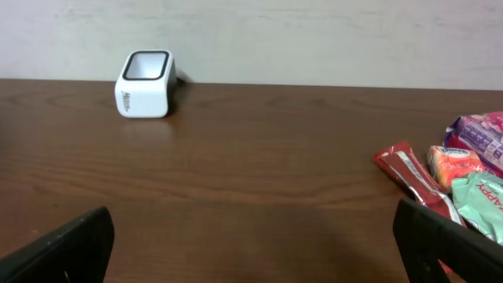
Check: the teal packet lies to the left of the end effector?
no
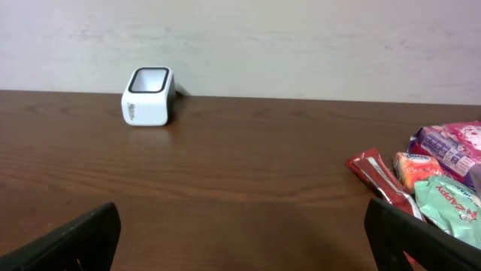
Check: the teal packet lies to the left of the end effector?
no
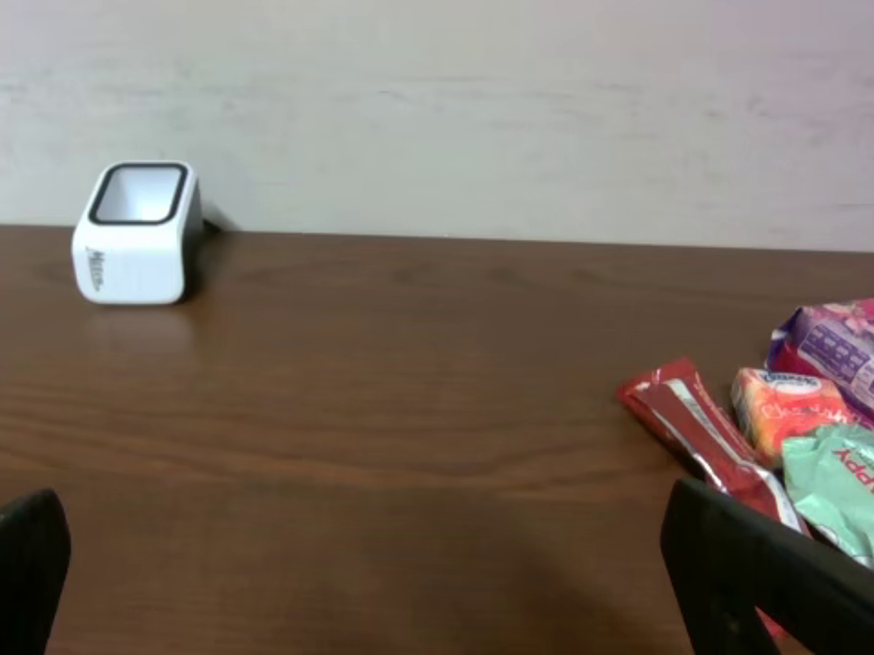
Check: the teal packet lies to the left of the end effector?
no
